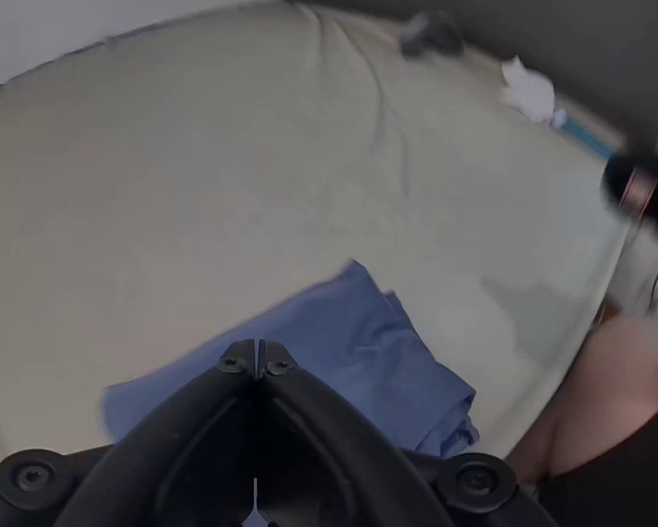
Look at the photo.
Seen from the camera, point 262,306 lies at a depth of 28 centimeters.
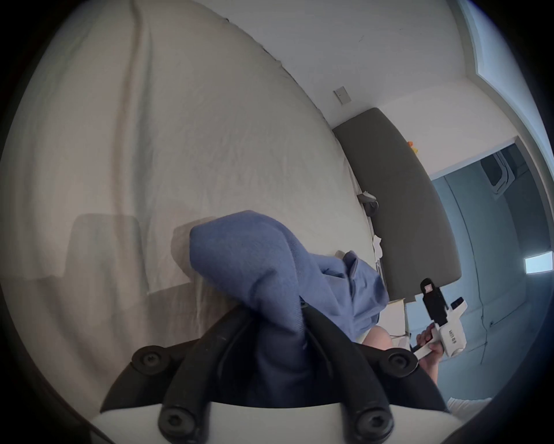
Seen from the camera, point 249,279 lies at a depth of 8 centimeters.
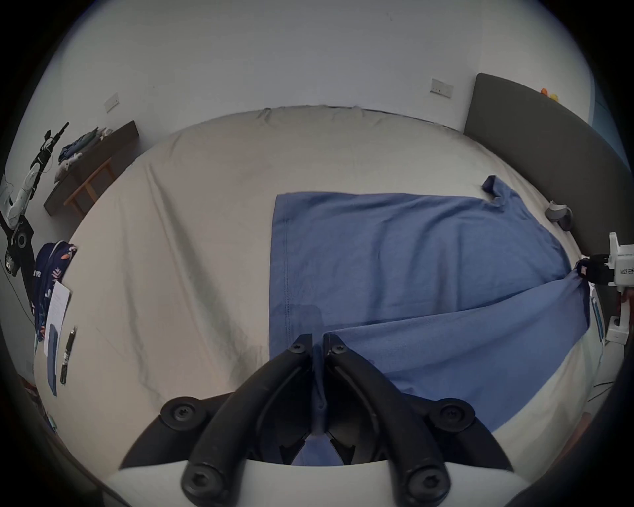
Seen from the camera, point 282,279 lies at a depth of 19 centimeters.
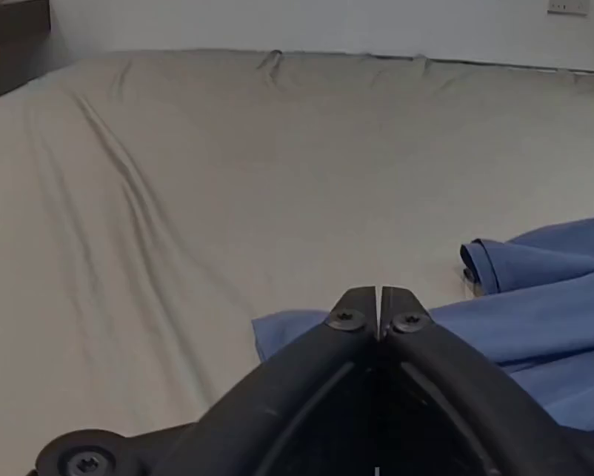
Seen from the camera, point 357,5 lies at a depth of 120 centimeters.
